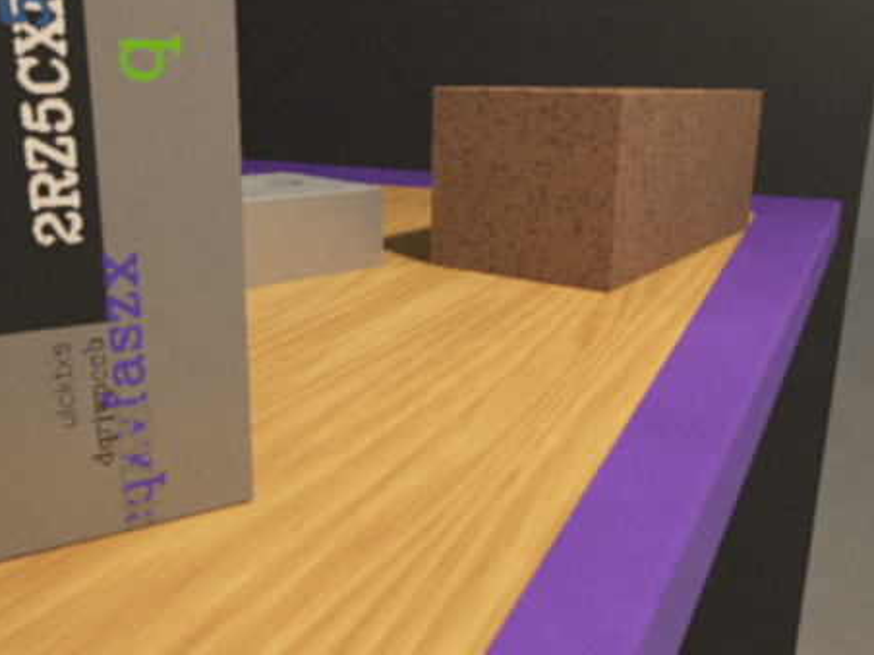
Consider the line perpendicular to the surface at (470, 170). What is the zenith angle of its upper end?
90 degrees
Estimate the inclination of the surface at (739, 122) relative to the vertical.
0 degrees
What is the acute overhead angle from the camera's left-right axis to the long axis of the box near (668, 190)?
56 degrees
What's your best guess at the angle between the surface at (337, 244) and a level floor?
90 degrees
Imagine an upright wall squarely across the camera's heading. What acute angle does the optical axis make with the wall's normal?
16 degrees
